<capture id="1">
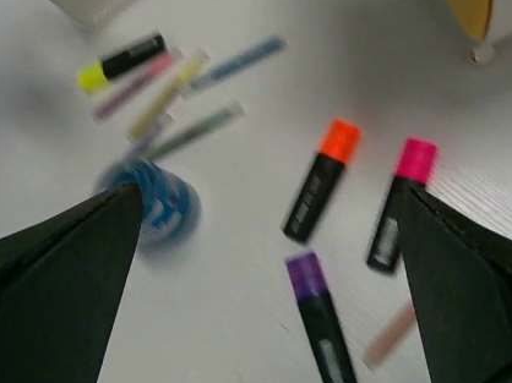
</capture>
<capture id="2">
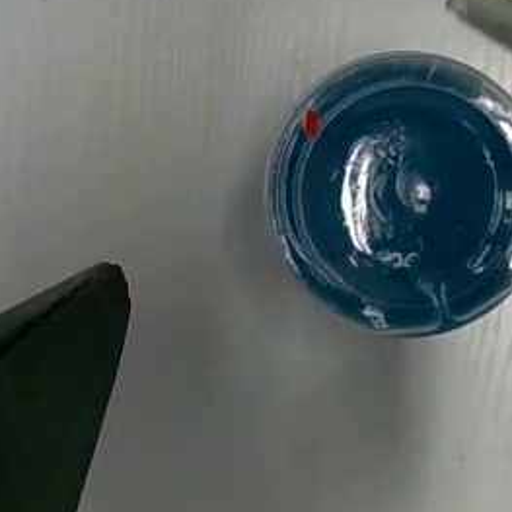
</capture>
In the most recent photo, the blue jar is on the right.
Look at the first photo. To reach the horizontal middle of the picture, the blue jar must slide right.
